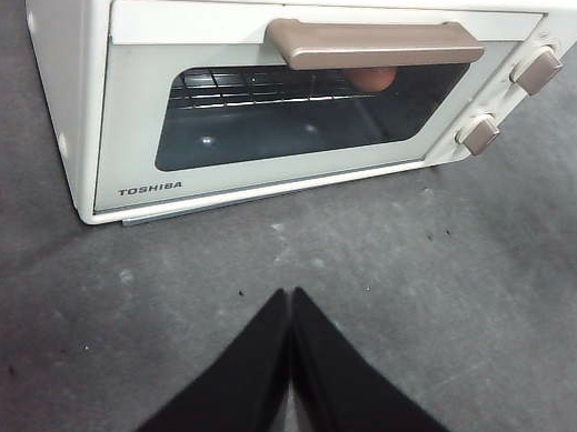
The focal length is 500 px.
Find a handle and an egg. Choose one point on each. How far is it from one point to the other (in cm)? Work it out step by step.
Handle: pixel (308, 46), depth ≈ 24.4 cm
Egg: pixel (367, 79), depth ≈ 31.9 cm
Difference in the image plane ≈ 4.0 cm
Depth difference = 31.9 − 24.4 = 7.5 cm
Distance = √(difference in the image plane² + depth difference²) = √(4.0² + 7.5²) = 8.5 cm
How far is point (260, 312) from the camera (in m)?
0.106
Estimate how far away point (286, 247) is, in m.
0.401
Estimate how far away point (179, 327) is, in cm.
33.2
